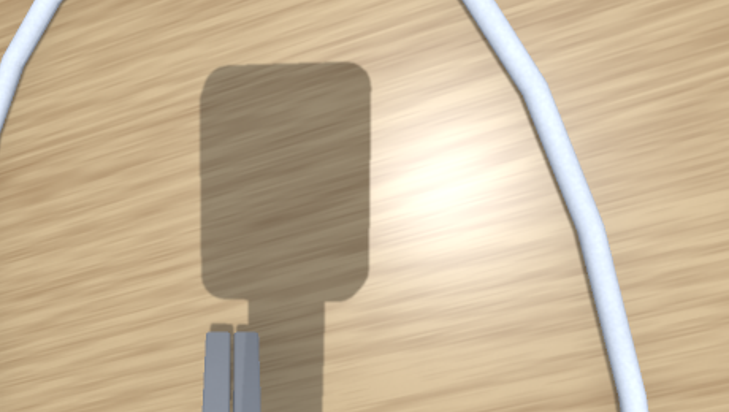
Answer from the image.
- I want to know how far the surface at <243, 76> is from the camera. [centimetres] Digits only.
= 13.7
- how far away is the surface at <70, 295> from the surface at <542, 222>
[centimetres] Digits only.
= 9.8
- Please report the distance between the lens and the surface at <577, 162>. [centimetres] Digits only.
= 13.4
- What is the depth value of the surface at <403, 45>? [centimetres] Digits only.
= 13.7
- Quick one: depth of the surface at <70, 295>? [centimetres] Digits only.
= 13.8
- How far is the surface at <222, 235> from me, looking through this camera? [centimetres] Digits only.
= 13.8
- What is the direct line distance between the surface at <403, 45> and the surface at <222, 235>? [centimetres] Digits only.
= 5.2
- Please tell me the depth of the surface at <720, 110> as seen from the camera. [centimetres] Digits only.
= 13.7
